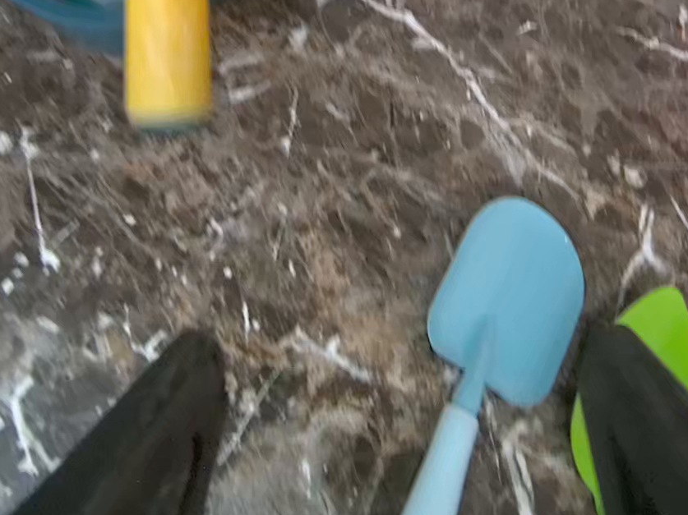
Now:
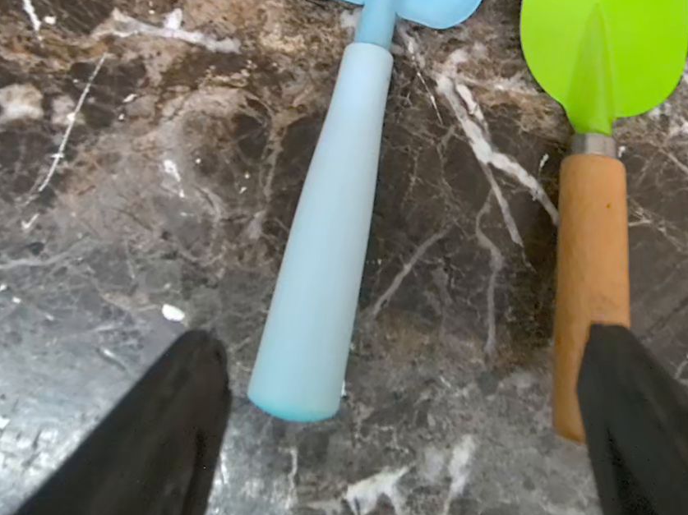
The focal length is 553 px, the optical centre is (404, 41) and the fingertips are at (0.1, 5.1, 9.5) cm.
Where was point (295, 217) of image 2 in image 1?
out of view
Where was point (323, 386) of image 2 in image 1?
out of view
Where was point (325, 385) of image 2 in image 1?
out of view
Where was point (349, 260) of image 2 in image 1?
out of view
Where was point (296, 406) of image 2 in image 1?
out of view
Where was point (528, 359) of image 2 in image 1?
out of view
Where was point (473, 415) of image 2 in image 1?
out of view
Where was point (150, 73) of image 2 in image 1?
[308, 384]
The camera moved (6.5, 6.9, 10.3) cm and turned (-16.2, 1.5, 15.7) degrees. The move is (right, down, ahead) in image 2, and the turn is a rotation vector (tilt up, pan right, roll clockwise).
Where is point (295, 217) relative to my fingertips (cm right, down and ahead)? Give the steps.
Same point in image 1: out of view, so can't triangulate
Depth by eye ≈ 16.9 cm
Right of the camera ≈ -3.3 cm
Down from the camera ≈ 5.0 cm
Offset = (right, down, depth) - fingertips = (-3.3, 5.0, 16.9) - (0.1, 5.1, 9.5) = (-3.4, -0.1, 7.4) cm
If I closed now, would that point be between the fingertips? no
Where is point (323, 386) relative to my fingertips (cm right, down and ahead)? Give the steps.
Same point in image 1: out of view, so can't triangulate
Depth by eye ≈ 14.9 cm
Right of the camera ≈ -2.2 cm
Down from the camera ≈ 8.7 cm
Offset = (right, down, depth) - fingertips = (-2.2, 8.7, 14.9) - (0.1, 5.1, 9.5) = (-2.3, 3.6, 5.4) cm
If I closed now, would that point be between the fingertips? no
